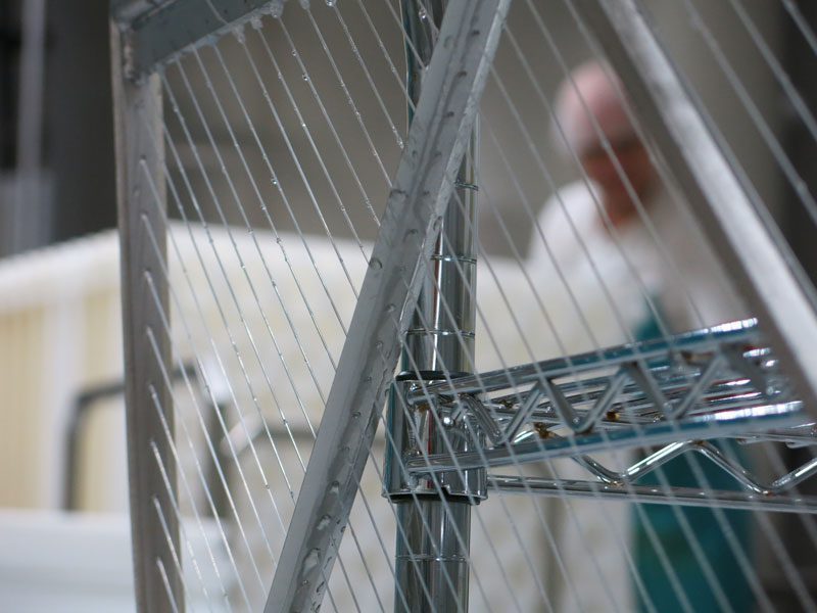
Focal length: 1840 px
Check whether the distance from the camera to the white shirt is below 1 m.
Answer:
no
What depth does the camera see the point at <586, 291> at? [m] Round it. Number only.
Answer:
3.0
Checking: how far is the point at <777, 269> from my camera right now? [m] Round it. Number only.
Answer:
1.3
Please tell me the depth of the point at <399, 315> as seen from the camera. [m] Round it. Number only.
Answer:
1.6
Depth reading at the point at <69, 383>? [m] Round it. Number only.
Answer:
3.2
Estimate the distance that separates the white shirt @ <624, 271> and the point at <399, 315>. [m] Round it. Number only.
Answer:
1.5
